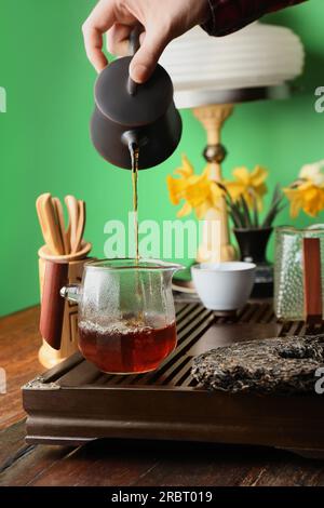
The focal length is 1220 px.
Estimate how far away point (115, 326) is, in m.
1.000
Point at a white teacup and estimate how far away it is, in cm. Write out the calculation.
Pixel: (224, 283)
Endpoints: (194, 284), (253, 283)
Apparent span = √((253 − 194)² + (284 − 283)²) = 59 px
Physical span ≈ 5.9 cm
Distance = focal length × physical span / apparent span = 1220 × 5.9 / 59 = 122.0 cm
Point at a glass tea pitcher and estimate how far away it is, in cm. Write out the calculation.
Pixel: (125, 313)
Endpoints: (122, 259), (129, 373)
Apparent span = √((129 − 122)² + (373 − 259)²) = 114 px
Physical span ≈ 9.4 cm
Distance = focal length × physical span / apparent span = 1220 × 9.4 / 114 = 100.6 cm
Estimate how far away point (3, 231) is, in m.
1.624
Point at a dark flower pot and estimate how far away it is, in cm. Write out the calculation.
Pixel: (257, 256)
Endpoints: (250, 229), (267, 297)
Apparent span = √((267 − 250)² + (297 − 229)²) = 70 px
Physical span ≈ 8.2 cm
Distance = focal length × physical span / apparent span = 1220 × 8.2 / 70 = 142.9 cm
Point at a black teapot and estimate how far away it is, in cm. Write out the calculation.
Pixel: (134, 115)
Endpoints: (133, 30), (143, 169)
Apparent span = √((143 − 133)² + (169 − 30)²) = 139 px
Physical span ≈ 12.3 cm
Distance = focal length × physical span / apparent span = 1220 × 12.3 / 139 = 108.0 cm
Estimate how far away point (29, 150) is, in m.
1.653
